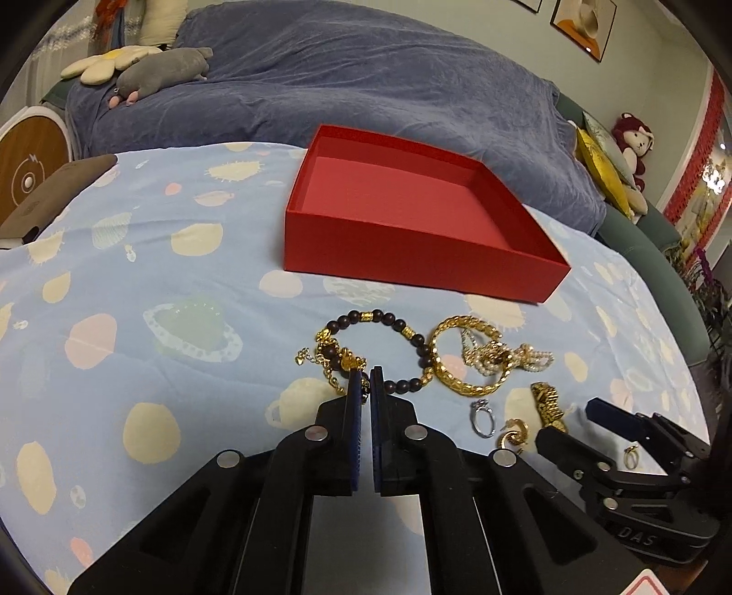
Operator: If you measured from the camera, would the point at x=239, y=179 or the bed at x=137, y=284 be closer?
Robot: The bed at x=137, y=284.
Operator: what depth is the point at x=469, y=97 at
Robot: 937 mm.
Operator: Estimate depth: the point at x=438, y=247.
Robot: 186 mm.
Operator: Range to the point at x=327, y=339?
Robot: 164 mm.
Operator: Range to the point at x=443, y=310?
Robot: 206 mm.
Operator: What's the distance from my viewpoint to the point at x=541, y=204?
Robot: 842 mm.
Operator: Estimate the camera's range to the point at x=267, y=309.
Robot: 170 mm.
